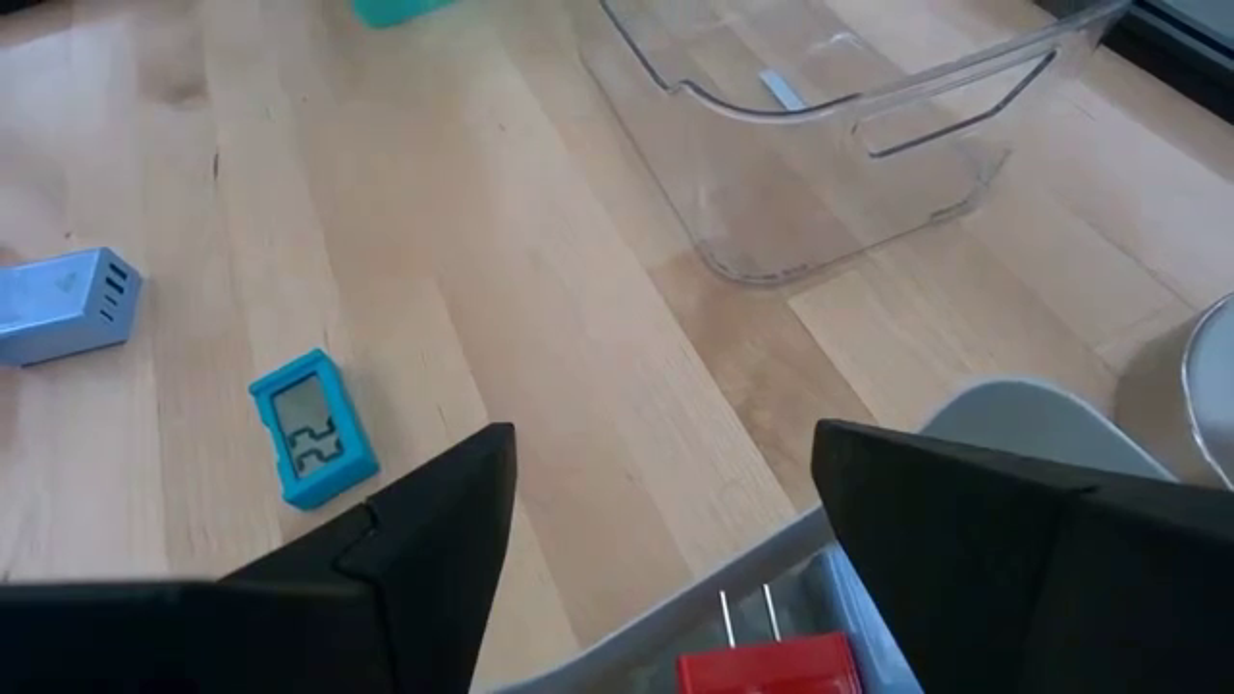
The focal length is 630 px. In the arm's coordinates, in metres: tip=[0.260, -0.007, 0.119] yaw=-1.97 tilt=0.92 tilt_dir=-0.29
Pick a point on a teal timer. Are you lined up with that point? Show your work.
Teal timer: at (322, 452)
Where the gripper would land if lowered straight down: (698, 593)
Offset right in the image ≈ -0.149 m
Offset up in the image ≈ 0.055 m
Image right, in the arm's axes = (cos(yaw), sin(yaw)) = (cos(-1.97), sin(-1.97)) = (-0.389, -0.921)
Image up, in the arm's axes = (-sin(yaw), cos(yaw)) = (0.921, -0.389)
Move = offset right · image right + offset up · image up = -0.149 · (-0.389, -0.921) + 0.055 · (0.921, -0.389) = (0.109, 0.116) m
Target = tip + move = (0.260, -0.007) + (0.109, 0.116) = (0.369, 0.109) m
Distance to move = √(0.109² + 0.116²) = 0.159 m
Lined up (within 0.02 m)? 0.159 ≥ 0.02, so no
